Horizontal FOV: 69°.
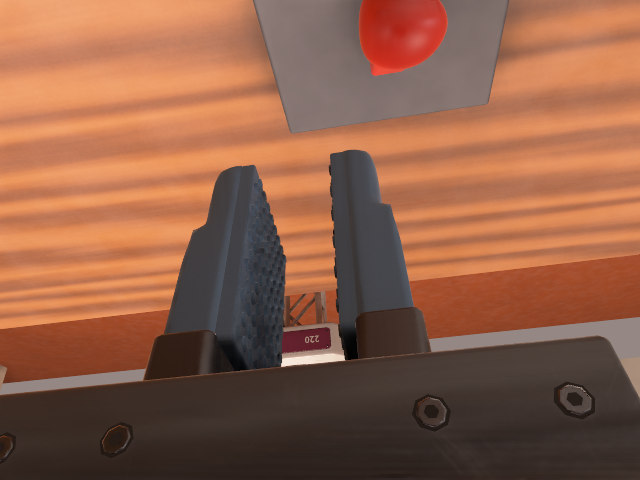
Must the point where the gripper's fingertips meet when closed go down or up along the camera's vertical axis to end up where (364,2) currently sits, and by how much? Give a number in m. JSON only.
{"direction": "up", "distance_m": 0.067}

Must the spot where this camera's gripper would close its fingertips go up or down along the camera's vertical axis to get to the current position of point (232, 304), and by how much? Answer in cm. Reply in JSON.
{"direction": "down", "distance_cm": 2.0}

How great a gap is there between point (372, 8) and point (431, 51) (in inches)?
0.91

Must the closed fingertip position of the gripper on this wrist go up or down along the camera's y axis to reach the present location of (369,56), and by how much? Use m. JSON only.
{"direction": "up", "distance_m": 0.052}

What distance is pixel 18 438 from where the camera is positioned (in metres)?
0.067

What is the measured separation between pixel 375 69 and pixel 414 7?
6.1 centimetres

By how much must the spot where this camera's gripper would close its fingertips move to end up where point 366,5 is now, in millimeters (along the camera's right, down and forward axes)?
(19, -65, 13)

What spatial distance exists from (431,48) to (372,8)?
0.022 meters

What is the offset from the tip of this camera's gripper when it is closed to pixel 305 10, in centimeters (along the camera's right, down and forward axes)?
(-0.2, -9.1, 7.0)

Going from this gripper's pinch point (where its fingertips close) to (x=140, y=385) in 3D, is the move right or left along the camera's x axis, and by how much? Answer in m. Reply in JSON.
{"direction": "left", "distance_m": 0.023}

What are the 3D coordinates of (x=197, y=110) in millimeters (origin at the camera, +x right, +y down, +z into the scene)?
(-73, -77, 276)

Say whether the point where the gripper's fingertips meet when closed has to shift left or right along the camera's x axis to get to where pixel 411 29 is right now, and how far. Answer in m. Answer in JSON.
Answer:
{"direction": "right", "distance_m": 0.031}

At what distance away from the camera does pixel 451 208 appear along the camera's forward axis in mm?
376

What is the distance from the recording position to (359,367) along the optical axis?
0.218 feet

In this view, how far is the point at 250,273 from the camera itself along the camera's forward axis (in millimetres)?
100

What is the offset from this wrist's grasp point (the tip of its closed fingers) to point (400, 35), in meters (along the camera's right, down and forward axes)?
(0.028, -0.054, 0.009)

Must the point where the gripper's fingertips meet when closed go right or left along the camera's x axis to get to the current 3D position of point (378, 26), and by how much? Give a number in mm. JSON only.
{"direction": "right", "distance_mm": 22}

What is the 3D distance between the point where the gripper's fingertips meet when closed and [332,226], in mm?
258

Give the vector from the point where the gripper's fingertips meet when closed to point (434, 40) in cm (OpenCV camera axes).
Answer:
(4.0, -5.4, 1.3)

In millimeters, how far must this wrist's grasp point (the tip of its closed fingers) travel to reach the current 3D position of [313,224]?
253
